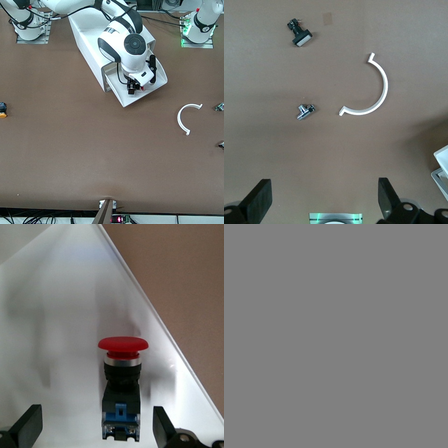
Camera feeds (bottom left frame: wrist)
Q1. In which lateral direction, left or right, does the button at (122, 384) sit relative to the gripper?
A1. right

